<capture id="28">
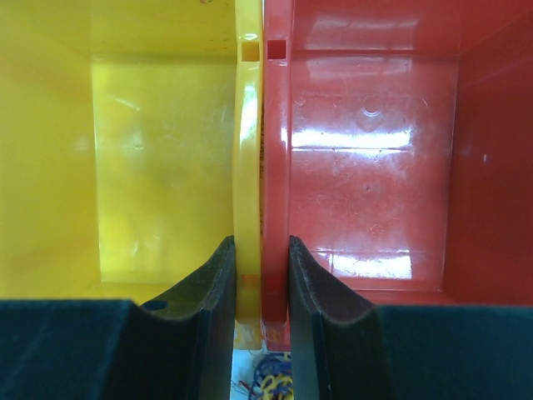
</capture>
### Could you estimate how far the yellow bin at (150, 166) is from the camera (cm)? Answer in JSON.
{"result_cm": 20.3}

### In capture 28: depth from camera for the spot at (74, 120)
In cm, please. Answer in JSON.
{"result_cm": 18.5}

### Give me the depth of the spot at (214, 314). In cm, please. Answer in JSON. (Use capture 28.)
{"result_cm": 7.5}

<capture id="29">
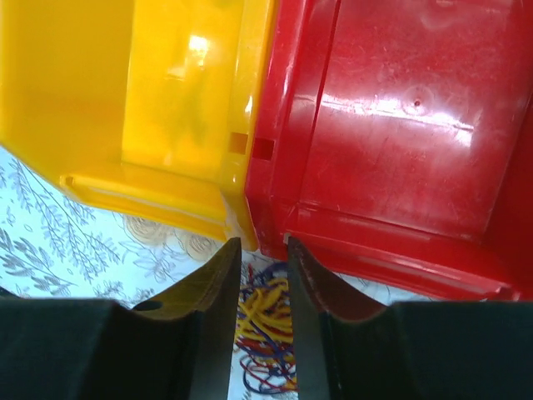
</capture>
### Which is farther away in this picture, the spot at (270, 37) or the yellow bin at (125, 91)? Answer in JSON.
{"result": "yellow bin at (125, 91)"}

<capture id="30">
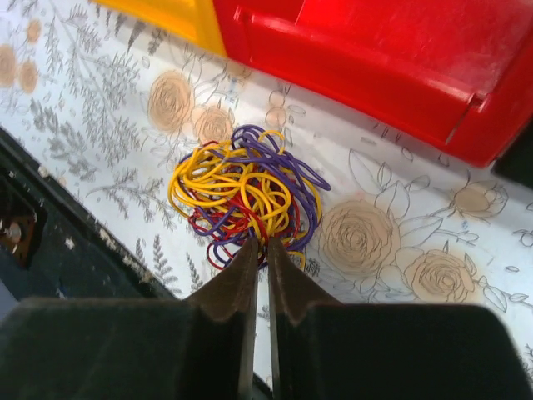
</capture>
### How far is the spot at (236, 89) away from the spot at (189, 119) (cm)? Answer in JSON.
{"result_cm": 3.9}

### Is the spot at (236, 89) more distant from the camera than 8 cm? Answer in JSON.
{"result": true}

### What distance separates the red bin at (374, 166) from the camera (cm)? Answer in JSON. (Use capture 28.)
{"result_cm": 19.9}

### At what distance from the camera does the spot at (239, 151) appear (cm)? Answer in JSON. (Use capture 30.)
{"result_cm": 15.6}

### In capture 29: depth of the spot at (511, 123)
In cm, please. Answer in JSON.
{"result_cm": 15.6}

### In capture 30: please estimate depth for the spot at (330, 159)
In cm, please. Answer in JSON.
{"result_cm": 16.9}

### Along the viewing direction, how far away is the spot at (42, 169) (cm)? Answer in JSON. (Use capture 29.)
{"result_cm": 16.2}

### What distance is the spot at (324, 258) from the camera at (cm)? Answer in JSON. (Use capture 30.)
{"result_cm": 17.4}

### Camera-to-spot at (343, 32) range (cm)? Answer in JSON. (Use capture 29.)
{"result_cm": 16.9}

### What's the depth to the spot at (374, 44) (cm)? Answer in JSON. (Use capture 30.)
{"result_cm": 15.0}

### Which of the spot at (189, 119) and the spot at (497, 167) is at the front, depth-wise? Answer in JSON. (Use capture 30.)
{"result": "spot at (497, 167)"}

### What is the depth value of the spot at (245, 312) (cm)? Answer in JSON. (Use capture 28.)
{"result_cm": 12.5}

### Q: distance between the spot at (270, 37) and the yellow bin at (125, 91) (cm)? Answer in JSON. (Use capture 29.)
{"result_cm": 13.2}

